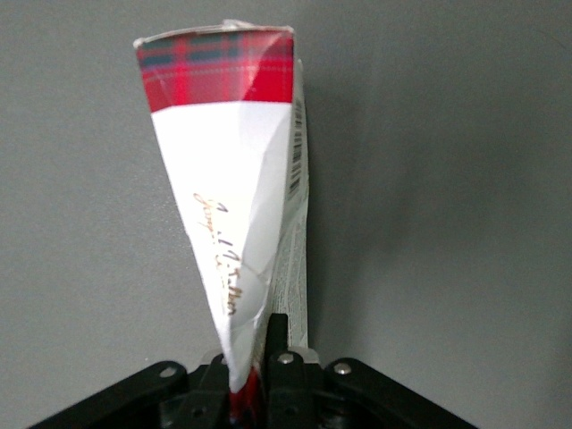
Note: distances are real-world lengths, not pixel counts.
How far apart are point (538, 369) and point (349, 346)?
4.87 inches

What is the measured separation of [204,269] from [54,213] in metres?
0.159

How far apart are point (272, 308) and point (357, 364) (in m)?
0.036

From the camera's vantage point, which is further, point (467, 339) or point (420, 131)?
point (467, 339)

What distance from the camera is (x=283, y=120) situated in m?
0.086

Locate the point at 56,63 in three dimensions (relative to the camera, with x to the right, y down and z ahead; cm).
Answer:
(-12.5, -8.4, 18.6)

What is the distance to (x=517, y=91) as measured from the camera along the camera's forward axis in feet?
0.619

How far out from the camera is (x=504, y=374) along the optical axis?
0.223m

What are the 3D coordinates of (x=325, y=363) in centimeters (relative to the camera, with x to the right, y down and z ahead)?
(2.4, 9.2, 22.1)

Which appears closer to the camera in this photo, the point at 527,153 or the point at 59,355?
the point at 527,153

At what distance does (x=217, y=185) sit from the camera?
3.47 inches

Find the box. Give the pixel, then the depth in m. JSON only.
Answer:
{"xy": [242, 179], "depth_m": 0.088}

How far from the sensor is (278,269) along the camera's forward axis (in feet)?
0.401

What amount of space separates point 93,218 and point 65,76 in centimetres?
7.9

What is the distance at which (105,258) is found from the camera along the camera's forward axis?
0.681 ft

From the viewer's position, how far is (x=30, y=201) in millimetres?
201

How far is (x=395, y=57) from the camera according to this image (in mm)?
185

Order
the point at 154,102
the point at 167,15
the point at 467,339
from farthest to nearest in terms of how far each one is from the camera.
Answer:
1. the point at 467,339
2. the point at 167,15
3. the point at 154,102
